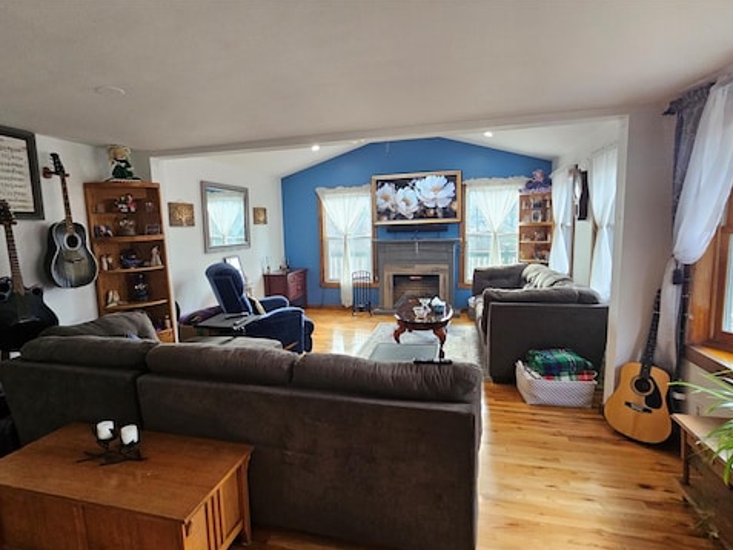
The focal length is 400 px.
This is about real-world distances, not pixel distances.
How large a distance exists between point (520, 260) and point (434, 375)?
4.74 m

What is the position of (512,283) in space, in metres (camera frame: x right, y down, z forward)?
(1.90, 0.11, 5.38)

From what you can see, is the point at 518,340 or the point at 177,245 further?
the point at 177,245

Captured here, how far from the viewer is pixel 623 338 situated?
9.39 feet

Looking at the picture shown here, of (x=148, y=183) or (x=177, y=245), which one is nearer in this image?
(x=148, y=183)

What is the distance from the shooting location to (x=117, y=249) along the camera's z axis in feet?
11.3

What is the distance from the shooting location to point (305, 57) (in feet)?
5.77

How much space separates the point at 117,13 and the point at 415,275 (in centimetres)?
526

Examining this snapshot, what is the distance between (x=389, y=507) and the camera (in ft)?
5.37

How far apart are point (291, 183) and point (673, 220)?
5.32m

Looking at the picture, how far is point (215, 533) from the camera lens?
151 cm

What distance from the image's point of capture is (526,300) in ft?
11.3

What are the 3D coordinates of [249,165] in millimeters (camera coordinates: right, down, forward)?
(-1669, -1557, 5568)

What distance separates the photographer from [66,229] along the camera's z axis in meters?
2.88

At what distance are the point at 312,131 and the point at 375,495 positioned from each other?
2.54 m

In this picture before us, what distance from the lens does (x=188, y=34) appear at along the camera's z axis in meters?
1.49

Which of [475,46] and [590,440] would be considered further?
[590,440]

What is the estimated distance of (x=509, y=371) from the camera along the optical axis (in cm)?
354

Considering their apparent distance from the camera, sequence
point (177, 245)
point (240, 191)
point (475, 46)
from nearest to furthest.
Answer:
1. point (475, 46)
2. point (177, 245)
3. point (240, 191)

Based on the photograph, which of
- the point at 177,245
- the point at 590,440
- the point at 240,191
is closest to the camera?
the point at 590,440

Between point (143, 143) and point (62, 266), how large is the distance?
1177 millimetres

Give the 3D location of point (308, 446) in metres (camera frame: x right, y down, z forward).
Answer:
(-0.25, 0.72, 1.67)

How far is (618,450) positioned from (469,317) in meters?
3.26
